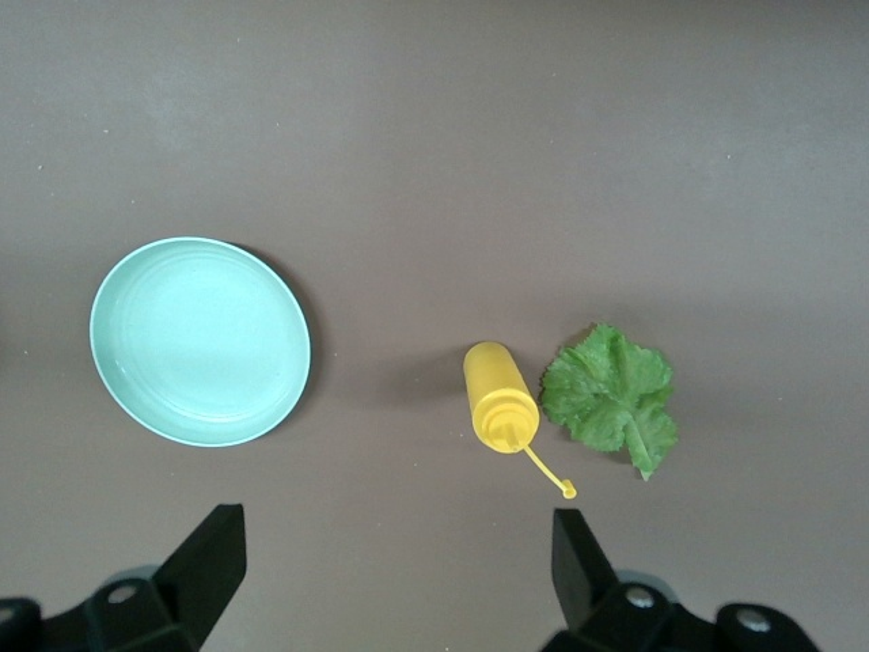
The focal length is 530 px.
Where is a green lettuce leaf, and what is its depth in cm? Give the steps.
Pixel: (607, 387)
Opposite edges: (588, 445), (644, 347)
Size in the image = √((644 − 588)² + (445 − 347)²) = 113 px
Physical size ≈ 10.6 cm
Distance from the camera = focal length × physical size / size in the image = 530 × 10.6 / 113 = 49.7 cm
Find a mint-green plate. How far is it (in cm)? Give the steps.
Pixel: (200, 340)
Opposite edges: (121, 262), (280, 421)
Size in the image = √((280 − 121)² + (421 − 262)²) = 225 px
Physical size ≈ 19.8 cm
Distance from the camera = focal length × physical size / size in the image = 530 × 19.8 / 225 = 46.6 cm
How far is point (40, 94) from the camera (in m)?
0.44
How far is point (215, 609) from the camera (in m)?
0.13
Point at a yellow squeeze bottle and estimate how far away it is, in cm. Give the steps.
Pixel: (505, 414)
Opposite edges: (481, 441), (538, 415)
Size in the image = √((538 − 481)² + (441 − 415)²) = 63 px
Physical size ≈ 4.4 cm
Distance from the camera = focal length × physical size / size in the image = 530 × 4.4 / 63 = 37.0 cm
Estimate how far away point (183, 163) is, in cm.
45.6
